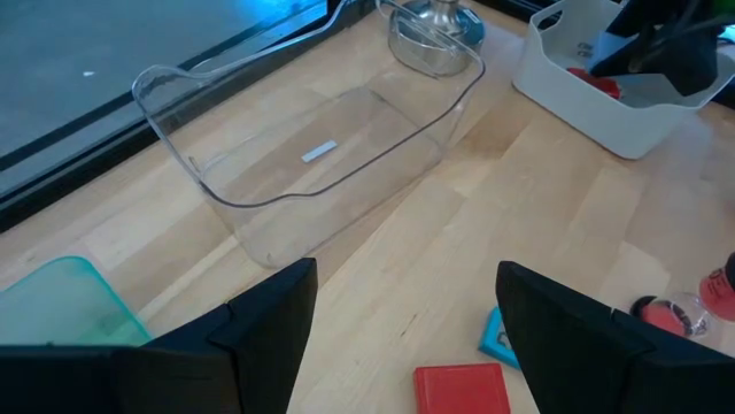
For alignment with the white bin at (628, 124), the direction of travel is right.
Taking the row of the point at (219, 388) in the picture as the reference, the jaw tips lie above it.
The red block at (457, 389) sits 18.5 centimetres from the gripper's fingertips.
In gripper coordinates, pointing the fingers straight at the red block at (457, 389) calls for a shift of 4.9 centimetres right and 14.7 centimetres down.
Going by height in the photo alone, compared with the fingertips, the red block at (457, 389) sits lower.
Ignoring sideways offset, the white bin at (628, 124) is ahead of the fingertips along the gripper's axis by 30.0 centimetres.
